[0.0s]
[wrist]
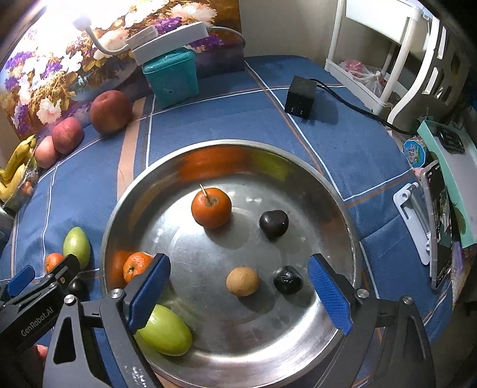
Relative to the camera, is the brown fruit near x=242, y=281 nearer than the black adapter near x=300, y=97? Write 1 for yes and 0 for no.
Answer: 1
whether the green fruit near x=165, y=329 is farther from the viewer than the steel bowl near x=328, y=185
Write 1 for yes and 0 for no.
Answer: 0
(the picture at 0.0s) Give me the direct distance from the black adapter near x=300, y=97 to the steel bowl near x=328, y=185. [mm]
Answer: 137 mm
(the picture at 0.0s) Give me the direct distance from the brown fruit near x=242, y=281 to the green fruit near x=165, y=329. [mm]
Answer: 73 mm
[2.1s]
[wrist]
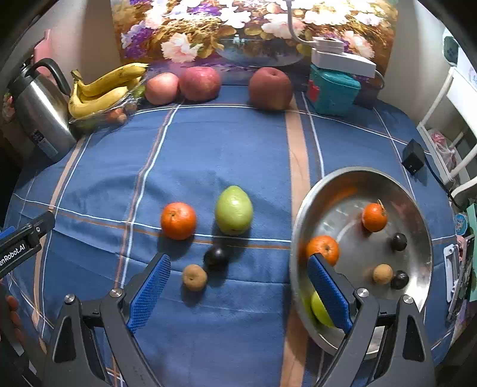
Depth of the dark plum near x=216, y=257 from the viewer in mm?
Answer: 166 mm
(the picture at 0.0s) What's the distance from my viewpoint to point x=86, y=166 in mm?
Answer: 215 mm
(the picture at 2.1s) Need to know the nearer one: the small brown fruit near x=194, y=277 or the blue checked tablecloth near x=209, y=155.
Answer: The small brown fruit
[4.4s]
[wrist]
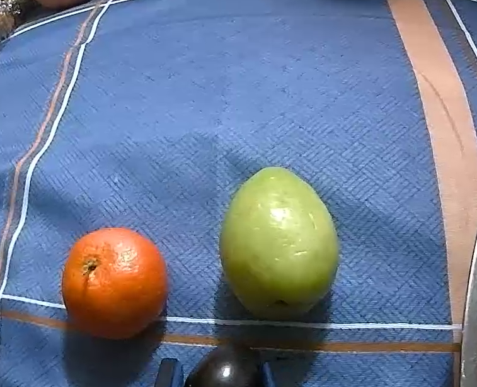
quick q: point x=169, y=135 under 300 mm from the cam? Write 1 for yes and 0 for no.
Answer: 1
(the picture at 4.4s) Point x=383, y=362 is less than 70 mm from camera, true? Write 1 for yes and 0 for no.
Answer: 0
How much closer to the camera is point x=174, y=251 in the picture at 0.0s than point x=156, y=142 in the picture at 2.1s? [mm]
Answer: 88 mm
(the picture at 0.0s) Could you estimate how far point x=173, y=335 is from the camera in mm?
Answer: 107 mm
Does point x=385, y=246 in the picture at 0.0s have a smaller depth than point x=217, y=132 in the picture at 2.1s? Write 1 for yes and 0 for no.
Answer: 1
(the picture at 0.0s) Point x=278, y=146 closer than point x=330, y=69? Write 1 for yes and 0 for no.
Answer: 1
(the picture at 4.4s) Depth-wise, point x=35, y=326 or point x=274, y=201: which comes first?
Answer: Point x=274, y=201
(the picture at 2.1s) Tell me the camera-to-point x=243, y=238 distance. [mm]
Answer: 193 mm
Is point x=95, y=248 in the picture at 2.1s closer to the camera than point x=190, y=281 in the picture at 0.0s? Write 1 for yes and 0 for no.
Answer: 0
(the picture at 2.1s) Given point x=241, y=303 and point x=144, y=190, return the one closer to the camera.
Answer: Point x=241, y=303
